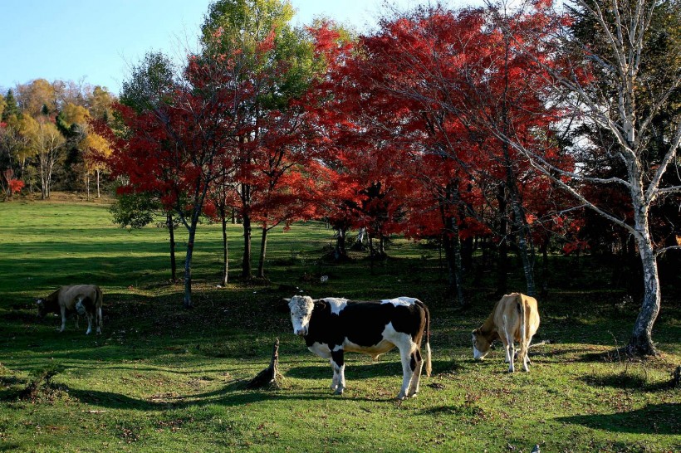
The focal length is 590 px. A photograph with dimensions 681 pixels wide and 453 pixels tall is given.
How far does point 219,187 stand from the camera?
31.5m

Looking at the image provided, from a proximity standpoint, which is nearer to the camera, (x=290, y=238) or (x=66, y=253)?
(x=66, y=253)

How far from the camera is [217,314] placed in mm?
25141

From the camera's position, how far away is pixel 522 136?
21.0 metres

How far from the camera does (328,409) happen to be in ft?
37.2

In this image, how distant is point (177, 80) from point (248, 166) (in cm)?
523

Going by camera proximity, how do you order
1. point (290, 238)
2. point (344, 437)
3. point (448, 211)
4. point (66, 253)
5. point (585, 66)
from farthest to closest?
1. point (290, 238)
2. point (66, 253)
3. point (448, 211)
4. point (585, 66)
5. point (344, 437)

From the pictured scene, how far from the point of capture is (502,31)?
18.5 m

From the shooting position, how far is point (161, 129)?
2600 cm

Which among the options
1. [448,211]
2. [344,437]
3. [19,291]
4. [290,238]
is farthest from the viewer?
[290,238]

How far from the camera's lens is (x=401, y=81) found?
21.4m

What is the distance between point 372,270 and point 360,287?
15.7 feet

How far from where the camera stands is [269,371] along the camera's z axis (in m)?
13.0

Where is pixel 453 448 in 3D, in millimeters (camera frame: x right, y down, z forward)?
(1802, 3532, 9367)

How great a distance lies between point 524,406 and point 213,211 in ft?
77.0

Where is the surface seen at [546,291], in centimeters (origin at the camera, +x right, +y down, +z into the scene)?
(968, 307, 2775)

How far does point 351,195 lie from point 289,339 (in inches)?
452

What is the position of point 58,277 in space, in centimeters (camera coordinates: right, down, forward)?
(-1598, 290, 3341)

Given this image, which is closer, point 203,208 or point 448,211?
point 448,211

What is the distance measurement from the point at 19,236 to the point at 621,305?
49072mm

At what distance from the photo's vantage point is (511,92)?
2048 cm

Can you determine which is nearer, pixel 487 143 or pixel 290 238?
pixel 487 143

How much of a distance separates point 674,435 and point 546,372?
171 inches
